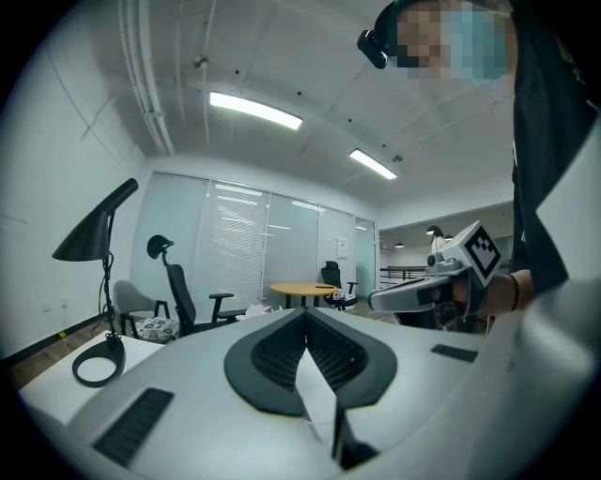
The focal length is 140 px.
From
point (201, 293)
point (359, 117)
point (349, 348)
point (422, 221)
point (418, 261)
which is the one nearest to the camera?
point (349, 348)

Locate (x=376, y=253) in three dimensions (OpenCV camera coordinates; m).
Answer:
(2.113, 0.398, 3.738)

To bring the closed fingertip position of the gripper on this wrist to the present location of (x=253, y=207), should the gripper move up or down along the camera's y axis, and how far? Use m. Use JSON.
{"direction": "up", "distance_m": 0.607}

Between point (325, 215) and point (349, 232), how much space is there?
0.81 m

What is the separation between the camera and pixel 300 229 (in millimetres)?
2724

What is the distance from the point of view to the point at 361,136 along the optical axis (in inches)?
94.81

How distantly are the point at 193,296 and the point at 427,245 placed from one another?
6331mm

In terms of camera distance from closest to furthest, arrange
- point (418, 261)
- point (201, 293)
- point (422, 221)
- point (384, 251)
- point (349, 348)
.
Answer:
1. point (349, 348)
2. point (201, 293)
3. point (422, 221)
4. point (418, 261)
5. point (384, 251)

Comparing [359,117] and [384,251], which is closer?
[359,117]

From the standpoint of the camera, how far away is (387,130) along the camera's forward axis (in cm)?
219.5

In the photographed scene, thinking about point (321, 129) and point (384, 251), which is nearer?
point (321, 129)

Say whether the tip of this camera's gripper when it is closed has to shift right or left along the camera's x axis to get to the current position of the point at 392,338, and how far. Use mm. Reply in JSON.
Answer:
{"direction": "right", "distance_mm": 38}

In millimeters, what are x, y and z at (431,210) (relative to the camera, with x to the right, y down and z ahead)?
(3031, -682, 2591)

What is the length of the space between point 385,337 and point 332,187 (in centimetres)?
355.1

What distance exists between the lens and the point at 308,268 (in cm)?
269.3

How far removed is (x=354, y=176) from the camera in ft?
9.88

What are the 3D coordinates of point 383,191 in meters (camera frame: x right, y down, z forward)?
(2.465, -1.443, 3.797)

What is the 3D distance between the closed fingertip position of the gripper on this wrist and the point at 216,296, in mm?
1427

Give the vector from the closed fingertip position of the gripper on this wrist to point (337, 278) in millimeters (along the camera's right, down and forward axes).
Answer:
(729, 751, 2677)

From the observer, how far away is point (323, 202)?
10.097ft

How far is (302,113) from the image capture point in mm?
1920

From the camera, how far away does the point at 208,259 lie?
6.336 feet

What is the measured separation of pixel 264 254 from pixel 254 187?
3.917 feet

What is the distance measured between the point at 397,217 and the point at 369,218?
772 mm

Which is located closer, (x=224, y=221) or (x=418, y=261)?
(x=224, y=221)

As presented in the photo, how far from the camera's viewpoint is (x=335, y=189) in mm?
3304

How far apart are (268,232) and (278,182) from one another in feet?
3.40
